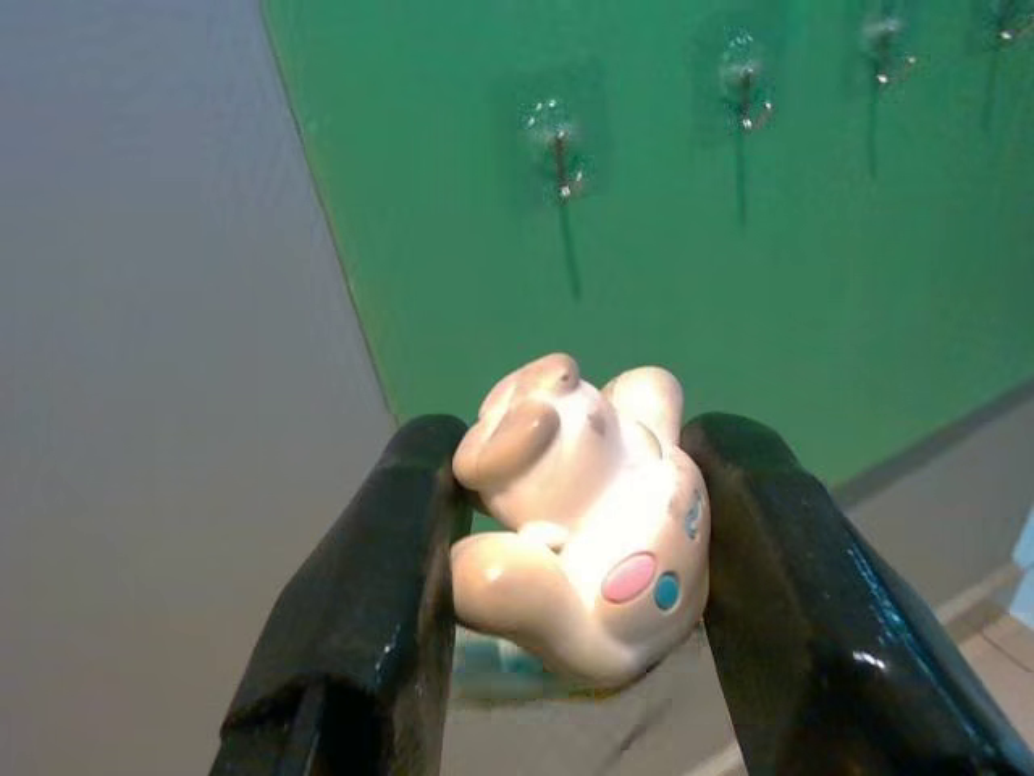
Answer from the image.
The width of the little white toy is 2.5 cm.
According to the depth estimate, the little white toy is 7.2 cm from the camera.
